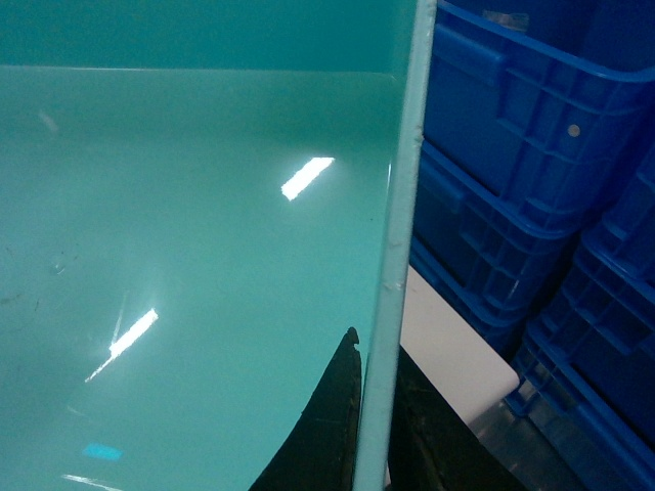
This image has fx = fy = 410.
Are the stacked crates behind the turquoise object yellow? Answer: No, they are blue.
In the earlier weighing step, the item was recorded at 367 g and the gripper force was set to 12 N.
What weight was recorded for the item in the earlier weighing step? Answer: 367 g
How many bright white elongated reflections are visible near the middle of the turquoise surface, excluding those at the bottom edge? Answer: Two reflections
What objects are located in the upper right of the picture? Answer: They are stacked plastic crates.
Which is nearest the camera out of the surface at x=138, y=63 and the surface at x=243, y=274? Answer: the surface at x=243, y=274
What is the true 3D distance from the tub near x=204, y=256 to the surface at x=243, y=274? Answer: approx. 1.9 centimeters
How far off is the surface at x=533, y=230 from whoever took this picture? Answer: approx. 41.0 centimeters
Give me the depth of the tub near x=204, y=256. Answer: approx. 16.8 centimeters
